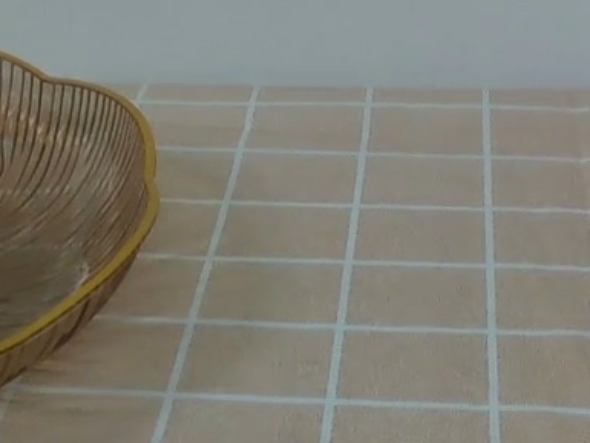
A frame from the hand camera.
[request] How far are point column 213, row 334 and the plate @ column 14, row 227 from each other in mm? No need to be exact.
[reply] Around 98 millimeters.
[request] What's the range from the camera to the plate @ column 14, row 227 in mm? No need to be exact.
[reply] Around 495 millimeters.
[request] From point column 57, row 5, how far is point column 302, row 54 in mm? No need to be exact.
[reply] Around 106 millimeters.
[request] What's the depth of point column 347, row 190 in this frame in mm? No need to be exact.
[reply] Around 523 millimeters.
